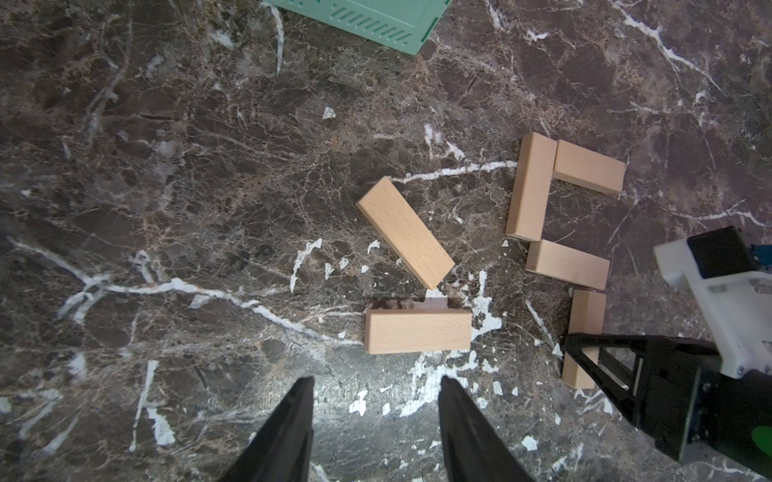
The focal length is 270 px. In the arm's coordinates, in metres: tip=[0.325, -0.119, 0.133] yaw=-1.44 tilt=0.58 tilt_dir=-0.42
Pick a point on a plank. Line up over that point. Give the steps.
Plank: pixel (384, 206)
Spot straight below the gripper: (327, 313)
Error right in the image ≈ 0.040 m
Error up in the image ≈ 0.076 m
Image right, in the arm's axes = (cos(yaw), sin(yaw)) = (cos(-1.44), sin(-1.44)) = (0.130, -0.991)
Image up, in the arm's axes = (-sin(yaw), cos(yaw)) = (0.991, 0.130)
Move = error right × image right + error up × image up = 0.040 × (0.130, -0.991) + 0.076 × (0.991, 0.130) = (0.081, -0.030) m
New position = tip + move = (0.325, -0.119) + (0.081, -0.030) = (0.406, -0.149) m
Length of the move = √(0.081² + (-0.030)²) = 0.086 m
Already lined up (within 0.02 m)? 0.086 ≥ 0.02, so no
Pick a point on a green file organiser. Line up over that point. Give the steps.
Green file organiser: pixel (395, 22)
Spot straight below the gripper: (327, 313)
Error right in the image ≈ 0.044 m
Error up in the image ≈ 0.199 m
Image right, in the arm's axes = (cos(yaw), sin(yaw)) = (cos(-1.44), sin(-1.44)) = (0.130, -0.991)
Image up, in the arm's axes = (-sin(yaw), cos(yaw)) = (0.991, 0.130)
Move = error right × image right + error up × image up = 0.044 × (0.130, -0.991) + 0.199 × (0.991, 0.130) = (0.203, -0.018) m
New position = tip + move = (0.325, -0.119) + (0.203, -0.018) = (0.528, -0.137) m
Length of the move = √(0.203² + (-0.018)²) = 0.204 m
Already lined up (within 0.02 m)? 0.204 ≥ 0.02, so no
